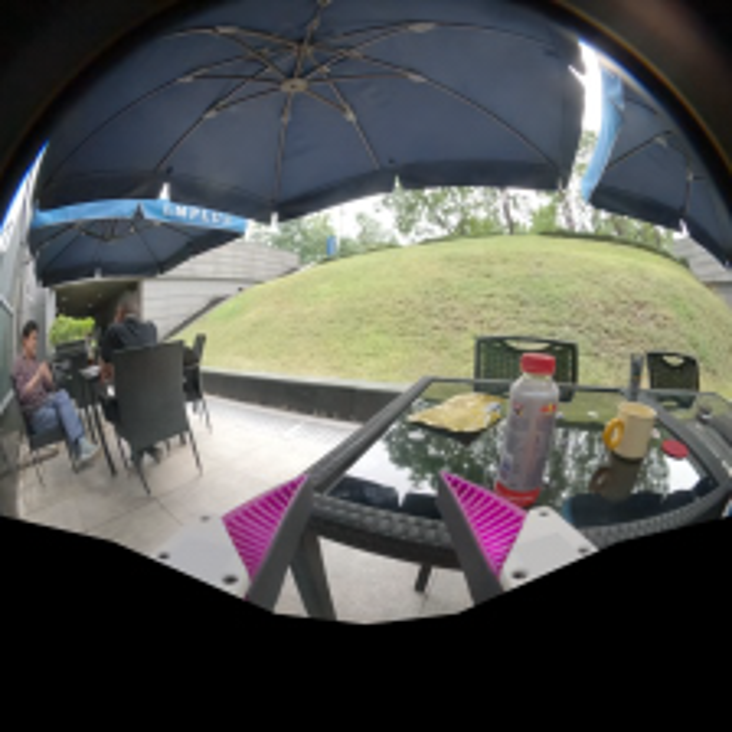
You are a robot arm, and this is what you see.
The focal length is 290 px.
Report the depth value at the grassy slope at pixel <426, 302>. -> 13.5 feet
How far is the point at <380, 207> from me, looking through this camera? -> 17.4 feet
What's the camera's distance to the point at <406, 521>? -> 0.9 feet
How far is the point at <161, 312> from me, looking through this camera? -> 17.8 feet
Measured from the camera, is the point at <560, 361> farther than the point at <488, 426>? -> yes
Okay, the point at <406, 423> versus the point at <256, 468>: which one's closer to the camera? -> the point at <406, 423>
